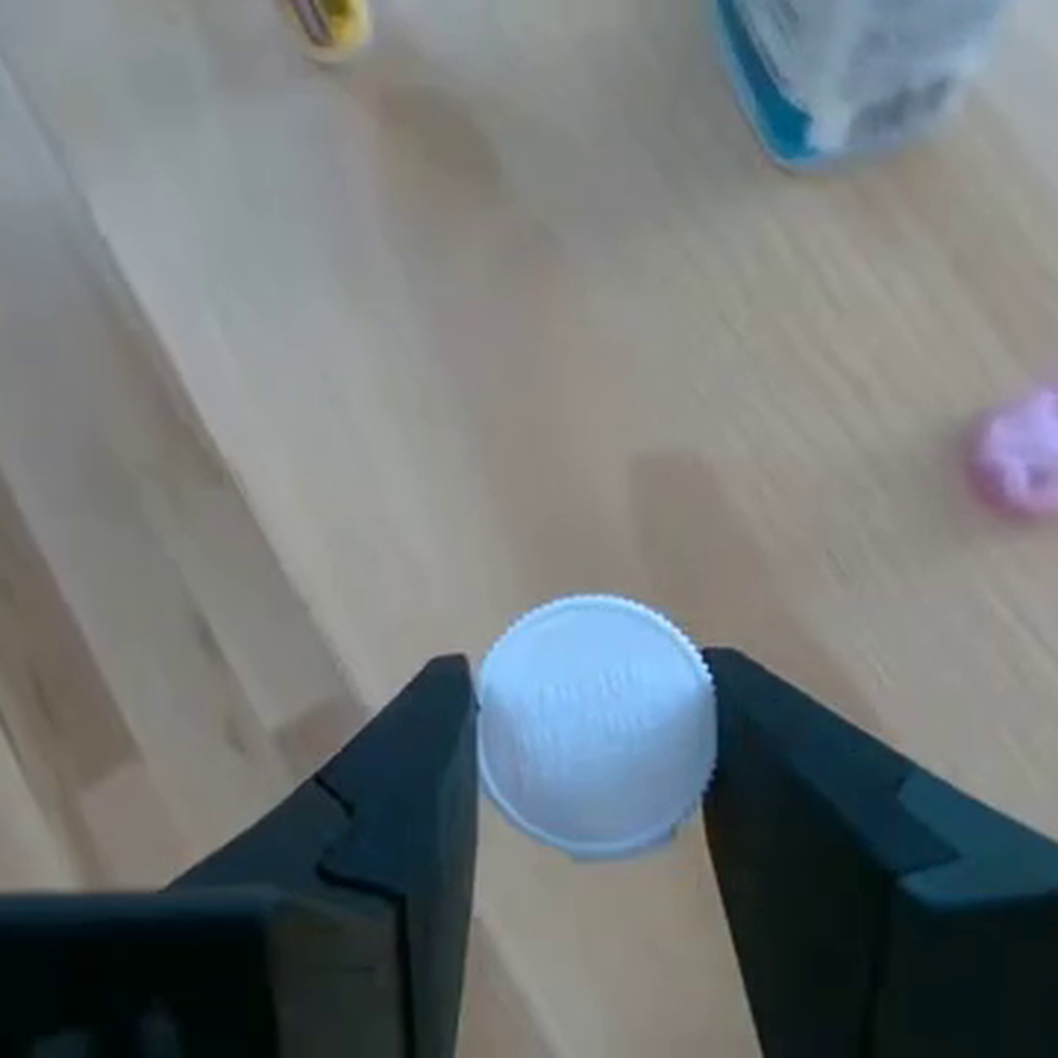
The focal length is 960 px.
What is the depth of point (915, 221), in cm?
18.5
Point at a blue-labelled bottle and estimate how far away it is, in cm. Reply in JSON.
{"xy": [856, 69], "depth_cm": 15.4}
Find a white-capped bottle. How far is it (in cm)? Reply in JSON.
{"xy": [592, 721], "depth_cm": 9.7}
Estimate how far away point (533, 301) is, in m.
0.192
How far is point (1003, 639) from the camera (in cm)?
17.0
